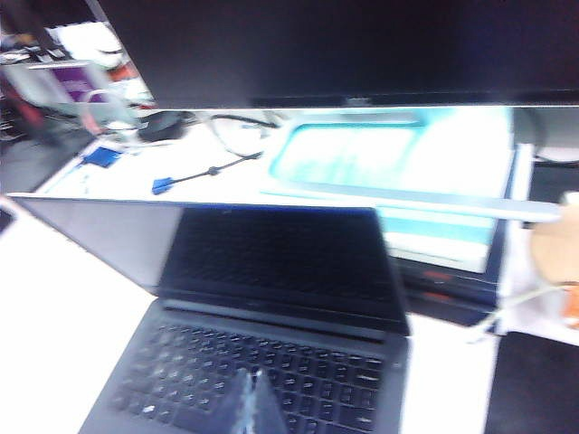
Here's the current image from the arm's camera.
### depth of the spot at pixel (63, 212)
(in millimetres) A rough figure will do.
348 millimeters

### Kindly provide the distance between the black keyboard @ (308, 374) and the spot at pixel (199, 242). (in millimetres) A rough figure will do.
176 millimeters

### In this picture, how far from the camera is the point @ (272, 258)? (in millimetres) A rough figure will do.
331 millimeters

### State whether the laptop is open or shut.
The laptop is open, with its keys exposed.

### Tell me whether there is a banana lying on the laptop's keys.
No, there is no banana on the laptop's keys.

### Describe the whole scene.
A dark laptop sits on a bright white desk, with the bottom of a large black monitor above it. Behind the laptop are a cable with a blue connector and a pale teal, tray-like object resting on a dark stack. The background on the left is cluttered and blurry.

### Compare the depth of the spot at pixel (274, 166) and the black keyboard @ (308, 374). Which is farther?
the spot at pixel (274, 166)

